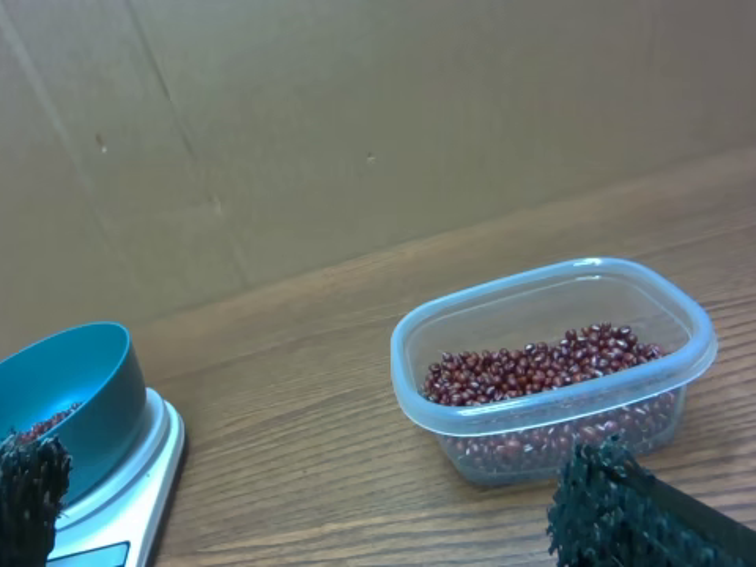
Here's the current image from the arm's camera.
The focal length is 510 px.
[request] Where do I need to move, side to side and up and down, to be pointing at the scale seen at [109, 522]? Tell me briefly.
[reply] 13.8 cm left and 21.3 cm down, roughly.
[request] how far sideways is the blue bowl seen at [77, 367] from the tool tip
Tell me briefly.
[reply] 20.8 cm left or so.
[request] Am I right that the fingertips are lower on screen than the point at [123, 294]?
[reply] Yes.
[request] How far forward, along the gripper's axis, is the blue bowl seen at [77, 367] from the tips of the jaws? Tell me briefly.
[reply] Approximately 29.6 cm.
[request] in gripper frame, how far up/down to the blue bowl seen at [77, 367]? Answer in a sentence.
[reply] Move 17.9 cm down.
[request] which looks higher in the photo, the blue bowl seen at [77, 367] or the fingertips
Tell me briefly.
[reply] The blue bowl seen at [77, 367] is higher in the photo.
